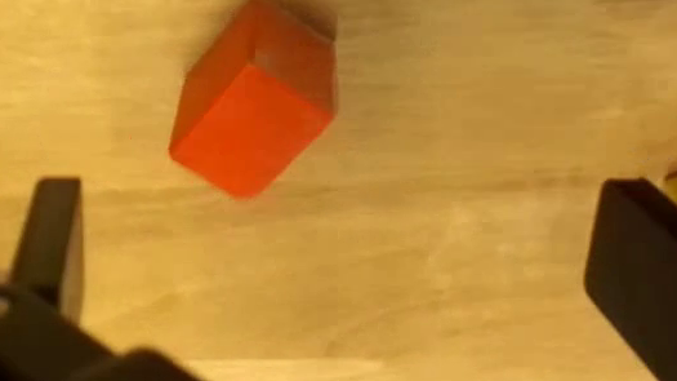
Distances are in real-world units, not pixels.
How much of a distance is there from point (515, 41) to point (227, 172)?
85 millimetres

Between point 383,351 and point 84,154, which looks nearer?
point 84,154

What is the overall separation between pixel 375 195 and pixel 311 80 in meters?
0.07

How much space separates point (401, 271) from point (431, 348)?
36mm

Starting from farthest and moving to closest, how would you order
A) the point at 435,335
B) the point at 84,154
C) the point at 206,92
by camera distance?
the point at 435,335 → the point at 84,154 → the point at 206,92

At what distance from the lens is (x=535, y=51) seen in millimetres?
264

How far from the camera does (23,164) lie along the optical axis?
284 mm

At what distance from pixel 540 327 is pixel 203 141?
5.67 inches

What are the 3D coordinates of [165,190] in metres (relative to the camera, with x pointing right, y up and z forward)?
(-0.054, 0.000, 0.290)

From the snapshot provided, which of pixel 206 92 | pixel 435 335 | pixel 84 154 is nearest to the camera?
pixel 206 92

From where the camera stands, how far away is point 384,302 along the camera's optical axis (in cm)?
31.8

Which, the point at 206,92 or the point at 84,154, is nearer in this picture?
the point at 206,92

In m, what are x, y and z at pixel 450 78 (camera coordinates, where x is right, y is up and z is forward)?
(0.030, 0.031, 0.268)

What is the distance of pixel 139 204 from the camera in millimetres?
294

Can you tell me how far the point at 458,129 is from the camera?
279mm

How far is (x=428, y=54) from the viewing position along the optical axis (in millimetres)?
264

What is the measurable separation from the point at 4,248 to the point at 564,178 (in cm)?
17.7

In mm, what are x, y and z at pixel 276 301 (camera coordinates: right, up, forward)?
(-21, -37, 319)

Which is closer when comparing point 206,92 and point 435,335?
point 206,92

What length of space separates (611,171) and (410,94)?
63 mm

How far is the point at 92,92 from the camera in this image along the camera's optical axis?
269 millimetres

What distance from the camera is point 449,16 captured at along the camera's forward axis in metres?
0.26

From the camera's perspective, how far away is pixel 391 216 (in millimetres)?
297
